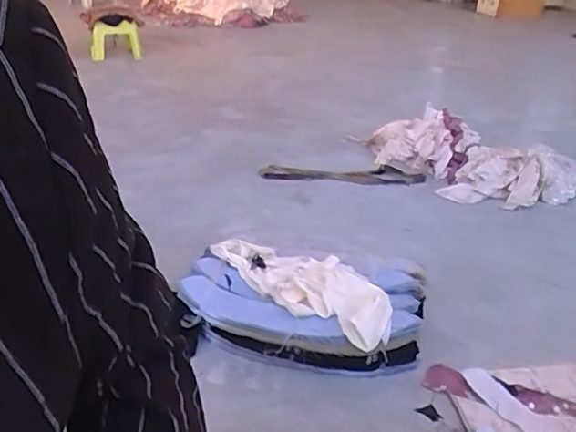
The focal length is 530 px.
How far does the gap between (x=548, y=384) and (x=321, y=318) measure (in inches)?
18.79

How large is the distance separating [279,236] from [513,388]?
0.70m

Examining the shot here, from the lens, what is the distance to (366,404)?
0.98 m

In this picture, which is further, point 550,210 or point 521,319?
point 550,210

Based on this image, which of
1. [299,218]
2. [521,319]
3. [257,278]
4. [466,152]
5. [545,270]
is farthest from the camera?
[466,152]

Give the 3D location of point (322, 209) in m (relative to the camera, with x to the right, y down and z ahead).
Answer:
(0.106, -0.021, 1.661)

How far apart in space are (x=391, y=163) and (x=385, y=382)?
40.08 inches

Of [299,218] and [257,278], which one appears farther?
[299,218]

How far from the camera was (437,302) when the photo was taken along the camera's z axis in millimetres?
1247

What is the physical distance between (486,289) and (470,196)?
0.50 metres

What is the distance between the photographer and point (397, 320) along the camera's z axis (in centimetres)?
97.9

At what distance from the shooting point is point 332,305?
975mm

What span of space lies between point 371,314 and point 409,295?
0.503 feet

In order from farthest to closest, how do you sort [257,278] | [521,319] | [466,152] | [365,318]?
1. [466,152]
2. [521,319]
3. [257,278]
4. [365,318]

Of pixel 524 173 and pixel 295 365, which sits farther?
pixel 524 173

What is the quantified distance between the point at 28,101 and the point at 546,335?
3.889 ft

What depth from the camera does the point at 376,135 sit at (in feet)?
6.55

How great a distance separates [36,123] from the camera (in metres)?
0.18

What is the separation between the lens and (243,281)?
107.0 centimetres

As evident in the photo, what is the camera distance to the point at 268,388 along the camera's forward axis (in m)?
0.99

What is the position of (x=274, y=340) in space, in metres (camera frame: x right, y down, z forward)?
(-0.024, 0.230, 0.987)

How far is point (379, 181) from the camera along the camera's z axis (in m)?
1.78

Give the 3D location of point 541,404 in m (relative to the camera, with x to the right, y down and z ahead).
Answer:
(0.467, 0.347, 0.982)
